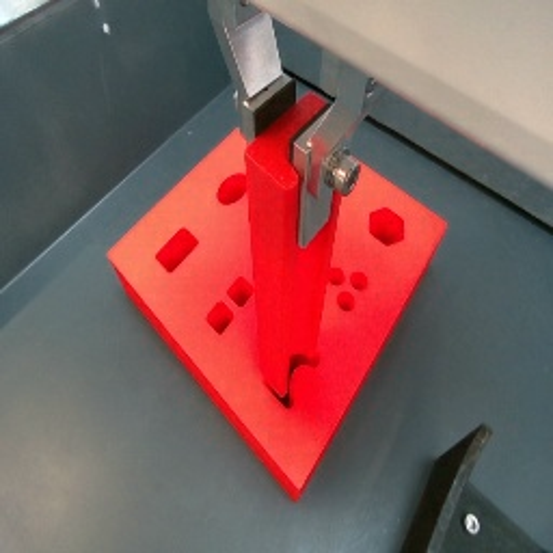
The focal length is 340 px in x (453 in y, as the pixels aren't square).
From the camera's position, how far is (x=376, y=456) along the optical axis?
273 millimetres

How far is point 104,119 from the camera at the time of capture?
38.0cm

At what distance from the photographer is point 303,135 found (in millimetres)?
119

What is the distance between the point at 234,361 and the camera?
25.8 centimetres

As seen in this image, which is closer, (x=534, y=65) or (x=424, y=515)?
(x=534, y=65)

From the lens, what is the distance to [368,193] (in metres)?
0.33

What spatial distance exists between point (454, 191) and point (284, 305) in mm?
327

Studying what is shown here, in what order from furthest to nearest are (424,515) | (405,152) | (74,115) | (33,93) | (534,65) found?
(405,152) → (74,115) → (33,93) → (424,515) → (534,65)

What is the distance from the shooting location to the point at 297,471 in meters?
0.22

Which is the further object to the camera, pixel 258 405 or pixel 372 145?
pixel 372 145

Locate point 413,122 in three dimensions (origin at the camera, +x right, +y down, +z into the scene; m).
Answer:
(0.179, -0.145, 0.419)

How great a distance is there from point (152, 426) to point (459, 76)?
0.29 m

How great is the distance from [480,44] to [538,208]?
1.319 feet

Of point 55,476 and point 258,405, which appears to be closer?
point 258,405

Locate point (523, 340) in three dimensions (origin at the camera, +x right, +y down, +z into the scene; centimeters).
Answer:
(23.9, 4.5, 31.5)

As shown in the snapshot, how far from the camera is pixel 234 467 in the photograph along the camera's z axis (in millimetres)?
271

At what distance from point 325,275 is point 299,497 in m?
0.14

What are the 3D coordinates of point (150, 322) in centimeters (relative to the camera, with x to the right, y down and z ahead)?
(-11.8, 3.4, 32.9)

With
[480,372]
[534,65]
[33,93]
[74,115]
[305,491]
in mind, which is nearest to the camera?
[534,65]

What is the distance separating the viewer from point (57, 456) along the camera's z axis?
276 mm

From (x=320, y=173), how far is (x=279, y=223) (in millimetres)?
23

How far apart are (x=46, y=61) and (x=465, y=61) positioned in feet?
1.27

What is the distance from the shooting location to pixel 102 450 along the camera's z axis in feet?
0.91
